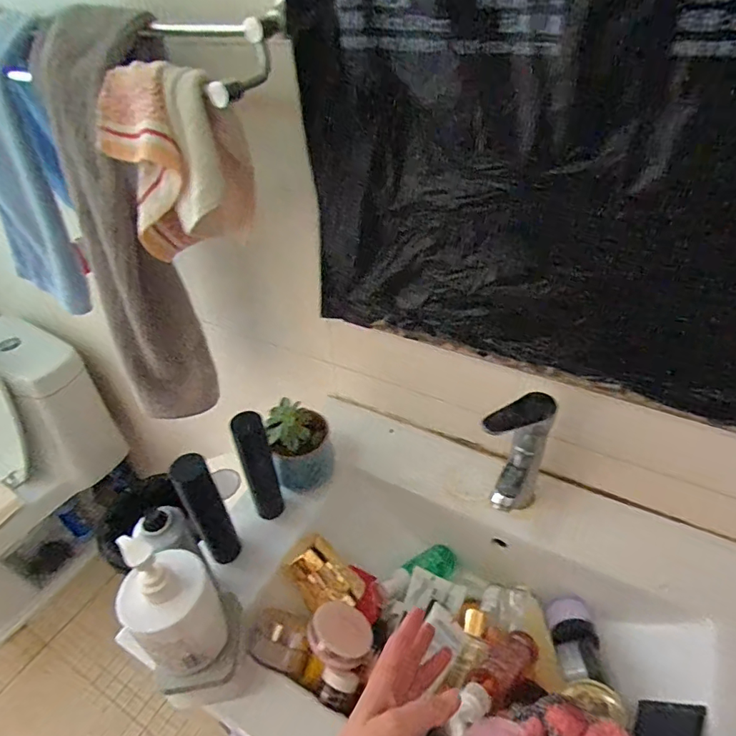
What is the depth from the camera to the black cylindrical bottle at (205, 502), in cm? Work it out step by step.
Edge pixels: (180, 456), (231, 563)
Actual span parallel to the image plane ≈ 14.4 cm
Span in pixels = √((231 − 180)² + (563 − 456)²) = 119 px
Focal length ≈ 490 px
Distance = focal length × actual span / span in pixels = 490 × 14.4 / 119 = 59.3 cm
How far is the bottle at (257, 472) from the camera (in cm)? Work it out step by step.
Edge pixels: (242, 412), (271, 520)
Actual span parallel to the image plane ≈ 14.8 cm
Span in pixels = √((271 − 242)² + (520 − 412)²) = 112 px
Distance = focal length × actual span / span in pixels = 490 × 14.8 / 112 = 64.8 cm
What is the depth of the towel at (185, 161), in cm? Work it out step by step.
Edge pixels: (137, 62), (214, 238)
Actual span parallel to the image plane ≈ 21.0 cm
Span in pixels = √((214 − 137)² + (238 − 62)²) = 192 px
Distance = focal length × actual span / span in pixels = 490 × 21.0 / 192 = 53.6 cm
